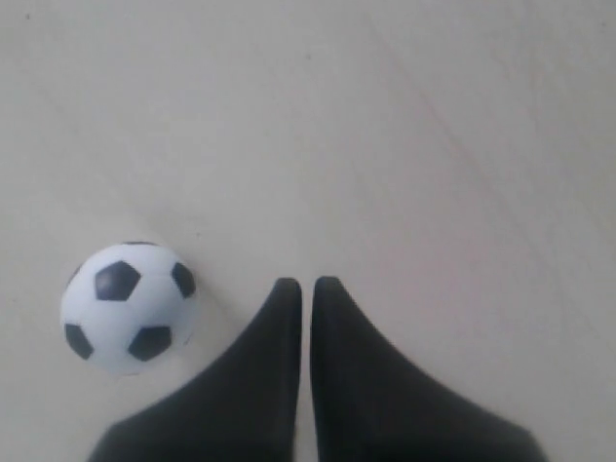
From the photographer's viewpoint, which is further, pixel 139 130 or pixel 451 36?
pixel 139 130

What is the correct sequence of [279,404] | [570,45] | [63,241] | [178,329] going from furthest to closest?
[63,241]
[178,329]
[570,45]
[279,404]

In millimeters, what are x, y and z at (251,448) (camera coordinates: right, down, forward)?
(-6, 22, 51)

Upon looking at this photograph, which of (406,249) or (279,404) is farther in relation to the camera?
(406,249)

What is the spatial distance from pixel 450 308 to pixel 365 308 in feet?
0.076

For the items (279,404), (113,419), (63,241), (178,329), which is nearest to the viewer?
(279,404)

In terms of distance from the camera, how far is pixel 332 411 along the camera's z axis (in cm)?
7.4

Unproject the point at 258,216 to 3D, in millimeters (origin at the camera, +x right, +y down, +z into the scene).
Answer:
(-14, -4, 132)

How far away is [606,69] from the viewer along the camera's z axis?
0.102 meters

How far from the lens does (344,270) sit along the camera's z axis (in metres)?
0.135

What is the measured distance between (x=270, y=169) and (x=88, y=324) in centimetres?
5.8

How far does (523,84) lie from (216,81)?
0.072 metres

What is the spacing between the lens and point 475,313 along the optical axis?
0.133 metres

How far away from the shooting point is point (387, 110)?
0.372ft

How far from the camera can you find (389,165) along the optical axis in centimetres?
11.9

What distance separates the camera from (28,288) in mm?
159

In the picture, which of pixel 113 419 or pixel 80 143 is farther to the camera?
pixel 113 419

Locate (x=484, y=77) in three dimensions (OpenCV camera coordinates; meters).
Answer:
(0.040, -0.034, 0.107)

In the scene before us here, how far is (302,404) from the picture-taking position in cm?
15.9

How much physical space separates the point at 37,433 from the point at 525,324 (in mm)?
181

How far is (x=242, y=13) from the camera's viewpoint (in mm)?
109

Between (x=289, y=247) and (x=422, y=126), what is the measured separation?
49 mm

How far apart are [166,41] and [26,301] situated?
10.2cm
